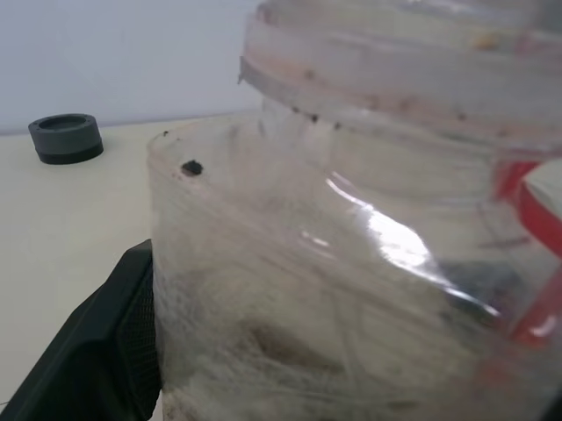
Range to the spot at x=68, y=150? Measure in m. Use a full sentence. Looking through the camera, the spot at x=68, y=150 is about 0.318 m away.
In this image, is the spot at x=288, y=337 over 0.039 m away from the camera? yes
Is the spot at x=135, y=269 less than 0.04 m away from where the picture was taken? no
